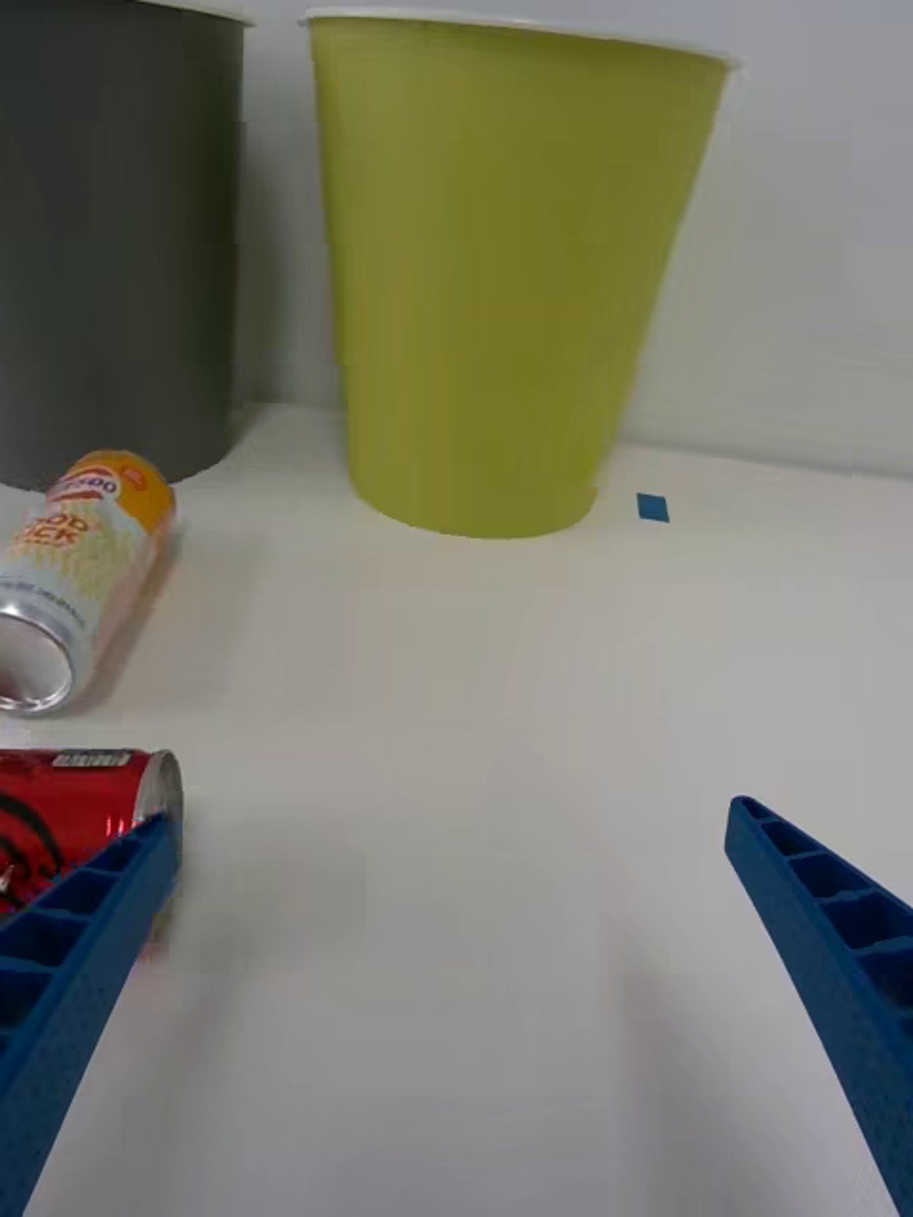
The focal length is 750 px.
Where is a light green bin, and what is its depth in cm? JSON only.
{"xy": [503, 248], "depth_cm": 32.2}
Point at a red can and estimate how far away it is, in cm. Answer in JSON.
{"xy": [48, 818], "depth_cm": 18.1}
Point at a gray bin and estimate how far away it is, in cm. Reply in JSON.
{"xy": [118, 158], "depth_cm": 33.0}
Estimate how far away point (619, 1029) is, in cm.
20.3
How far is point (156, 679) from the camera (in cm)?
30.1
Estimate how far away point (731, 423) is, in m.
0.543
